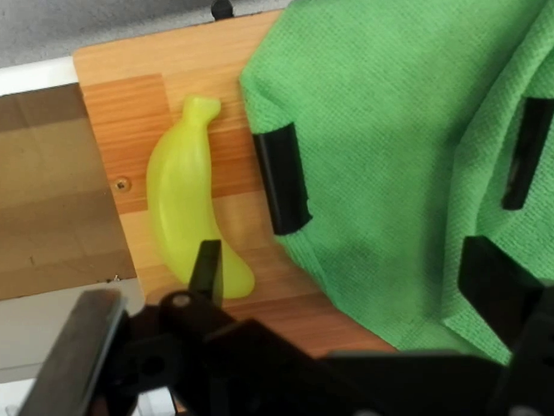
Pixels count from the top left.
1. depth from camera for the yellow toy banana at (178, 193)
0.188m
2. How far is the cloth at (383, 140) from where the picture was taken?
0.201m
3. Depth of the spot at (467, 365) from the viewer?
0.094m
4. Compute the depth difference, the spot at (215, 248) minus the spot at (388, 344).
-0.085m
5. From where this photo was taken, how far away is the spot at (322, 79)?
0.193m
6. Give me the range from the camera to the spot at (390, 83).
0.194m
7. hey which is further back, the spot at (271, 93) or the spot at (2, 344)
The spot at (2, 344)
